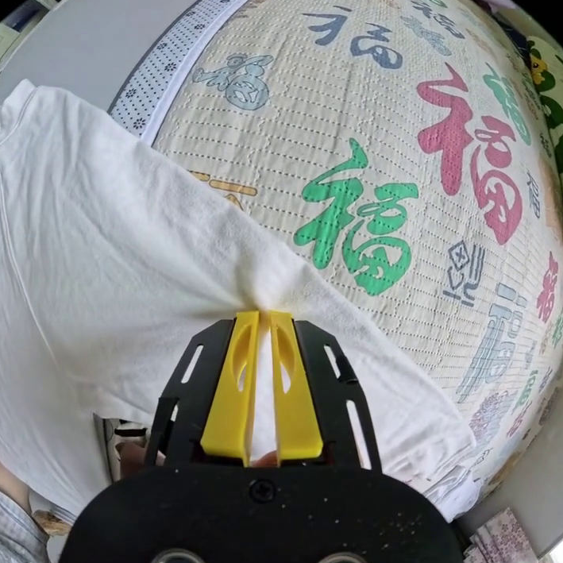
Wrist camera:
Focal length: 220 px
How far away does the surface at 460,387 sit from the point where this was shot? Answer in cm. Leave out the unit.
20.9
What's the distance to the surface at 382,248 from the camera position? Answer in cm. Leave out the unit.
17.4
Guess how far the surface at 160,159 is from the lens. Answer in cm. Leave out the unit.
14.6
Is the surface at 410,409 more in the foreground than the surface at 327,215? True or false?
false
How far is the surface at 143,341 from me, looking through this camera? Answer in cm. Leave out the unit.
15.9
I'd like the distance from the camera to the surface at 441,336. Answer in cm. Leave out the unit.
19.3
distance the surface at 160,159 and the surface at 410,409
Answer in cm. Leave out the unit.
33.7
